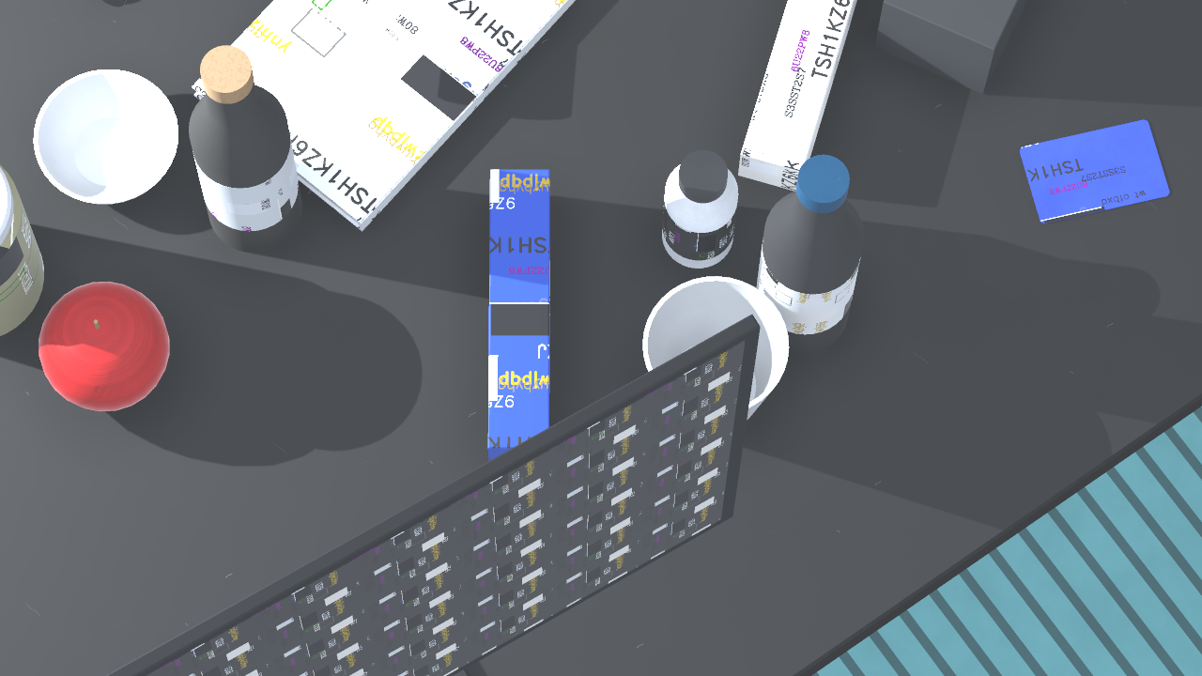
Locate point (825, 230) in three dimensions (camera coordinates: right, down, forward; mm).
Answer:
(132, -63, 2314)

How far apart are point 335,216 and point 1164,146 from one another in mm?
534

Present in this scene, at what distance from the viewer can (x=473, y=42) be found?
2536 millimetres

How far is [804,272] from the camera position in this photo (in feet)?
7.71

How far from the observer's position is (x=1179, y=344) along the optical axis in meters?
2.49

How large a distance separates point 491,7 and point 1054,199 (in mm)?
382

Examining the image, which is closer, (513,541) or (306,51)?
(513,541)

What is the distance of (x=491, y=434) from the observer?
241.8 cm

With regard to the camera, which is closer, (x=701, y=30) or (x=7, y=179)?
(x=7, y=179)

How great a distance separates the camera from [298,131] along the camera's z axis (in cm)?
251.5

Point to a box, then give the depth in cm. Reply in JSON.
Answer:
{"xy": [518, 307], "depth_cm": 244.5}

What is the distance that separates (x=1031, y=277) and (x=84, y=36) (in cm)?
62.9

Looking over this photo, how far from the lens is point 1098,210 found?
2.52m

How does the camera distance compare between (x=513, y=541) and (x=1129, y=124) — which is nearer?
(x=513, y=541)

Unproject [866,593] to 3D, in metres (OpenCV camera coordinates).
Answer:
(0.164, 0.158, 2.436)

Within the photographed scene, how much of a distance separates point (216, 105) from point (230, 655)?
0.43 m

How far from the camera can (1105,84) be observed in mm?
2546

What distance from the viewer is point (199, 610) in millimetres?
2429
